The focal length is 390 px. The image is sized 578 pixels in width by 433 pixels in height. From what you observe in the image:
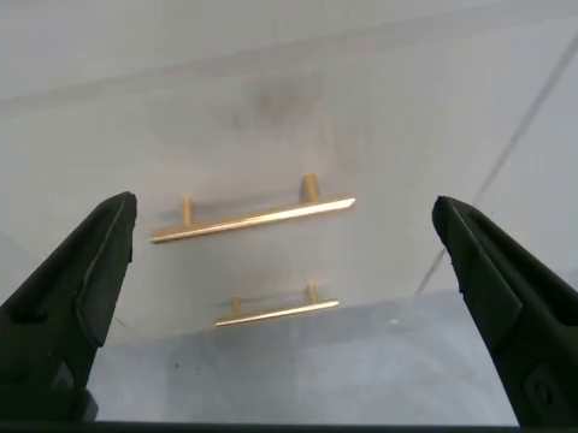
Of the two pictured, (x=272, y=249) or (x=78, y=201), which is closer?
(x=78, y=201)

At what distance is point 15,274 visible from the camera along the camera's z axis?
0.311 metres

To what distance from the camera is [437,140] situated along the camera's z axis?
268 millimetres

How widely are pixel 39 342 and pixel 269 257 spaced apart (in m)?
0.296

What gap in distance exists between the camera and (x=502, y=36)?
20.9 cm

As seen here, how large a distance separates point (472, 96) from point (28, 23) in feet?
0.760

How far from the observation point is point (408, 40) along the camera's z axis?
7.84 inches

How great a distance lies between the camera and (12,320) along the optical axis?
0.070 meters

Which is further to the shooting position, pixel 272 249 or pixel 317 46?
pixel 272 249

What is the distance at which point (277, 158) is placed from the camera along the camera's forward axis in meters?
0.252

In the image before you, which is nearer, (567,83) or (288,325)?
(567,83)

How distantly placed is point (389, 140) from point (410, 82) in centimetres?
4.5

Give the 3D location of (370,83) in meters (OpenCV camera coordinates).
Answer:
(0.043, -0.072, 0.217)

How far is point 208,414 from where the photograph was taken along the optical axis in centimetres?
64.6

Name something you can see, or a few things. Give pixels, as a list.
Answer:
- bottom drawer handle [278, 312]

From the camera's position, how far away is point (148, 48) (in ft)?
0.570

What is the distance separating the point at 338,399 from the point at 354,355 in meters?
0.078

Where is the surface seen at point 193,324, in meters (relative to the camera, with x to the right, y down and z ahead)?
(-0.117, 0.132, 0.476)
